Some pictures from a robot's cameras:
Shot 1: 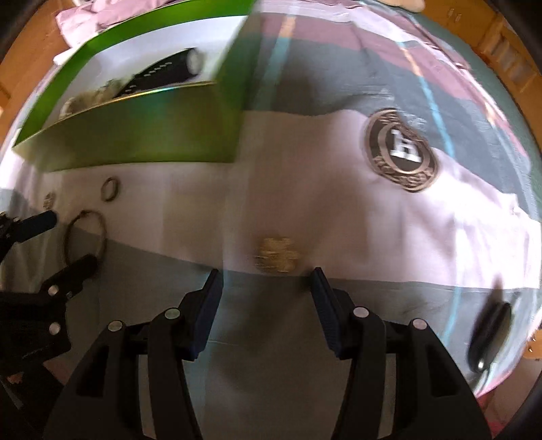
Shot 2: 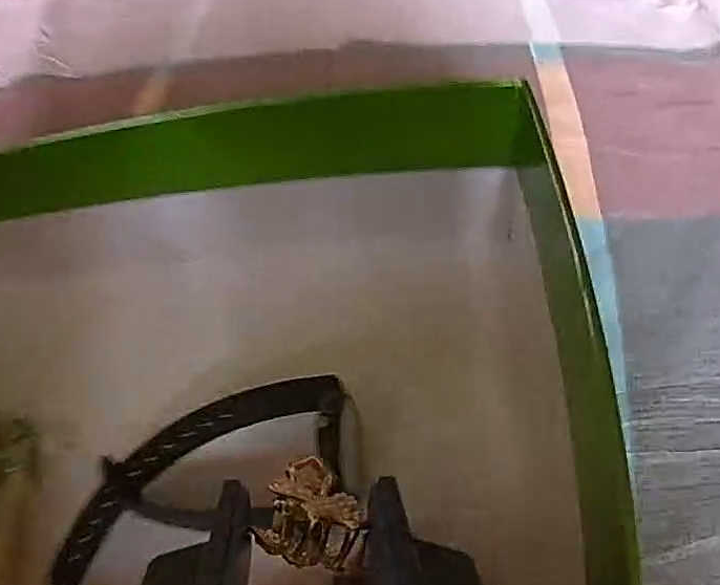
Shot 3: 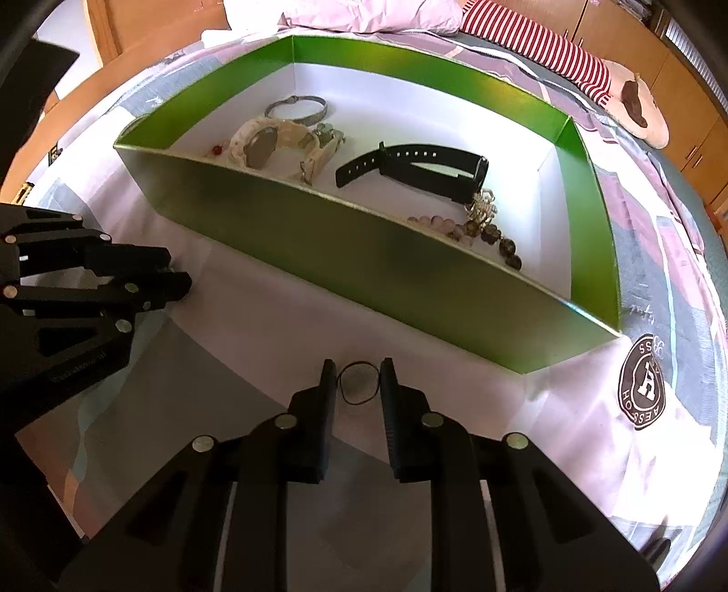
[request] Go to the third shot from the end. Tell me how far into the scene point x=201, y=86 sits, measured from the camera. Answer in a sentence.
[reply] Relative to the camera, point x=201, y=86 sits at a depth of 74 millimetres.
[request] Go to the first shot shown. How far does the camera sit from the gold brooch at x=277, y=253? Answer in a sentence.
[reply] Measured from the camera, the gold brooch at x=277, y=253 is 126 millimetres away.
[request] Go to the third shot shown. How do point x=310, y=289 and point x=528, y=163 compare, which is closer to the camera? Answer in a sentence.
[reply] Looking at point x=310, y=289 and point x=528, y=163, the camera sits closer to point x=310, y=289.
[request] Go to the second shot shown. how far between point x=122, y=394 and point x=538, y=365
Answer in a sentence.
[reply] The real-world distance between point x=122, y=394 and point x=538, y=365 is approximately 141 millimetres.
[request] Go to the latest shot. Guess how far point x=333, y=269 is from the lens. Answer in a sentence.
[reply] The camera is separated from point x=333, y=269 by 123 millimetres.
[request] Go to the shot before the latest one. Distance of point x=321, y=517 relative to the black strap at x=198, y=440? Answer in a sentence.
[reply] Taking depth into account, the black strap at x=198, y=440 and point x=321, y=517 are 71 millimetres apart.
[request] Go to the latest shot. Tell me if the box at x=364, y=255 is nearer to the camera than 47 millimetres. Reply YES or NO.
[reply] NO
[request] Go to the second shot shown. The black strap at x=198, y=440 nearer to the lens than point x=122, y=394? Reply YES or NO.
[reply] YES
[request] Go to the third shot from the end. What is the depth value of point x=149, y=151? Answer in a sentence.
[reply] From where the picture was taken, point x=149, y=151 is about 126 millimetres away.
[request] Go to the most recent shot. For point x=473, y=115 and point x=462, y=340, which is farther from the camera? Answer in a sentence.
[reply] Ranking point x=473, y=115 and point x=462, y=340 by depth, the farther comes out as point x=473, y=115.
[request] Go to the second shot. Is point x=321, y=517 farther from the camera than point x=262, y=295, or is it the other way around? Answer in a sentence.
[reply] Between point x=262, y=295 and point x=321, y=517, the one that lies farther from the camera is point x=262, y=295.
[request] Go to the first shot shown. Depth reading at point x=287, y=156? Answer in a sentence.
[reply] The range from the camera to point x=287, y=156 is 142 millimetres.
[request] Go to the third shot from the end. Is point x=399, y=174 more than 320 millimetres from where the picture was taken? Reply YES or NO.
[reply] NO
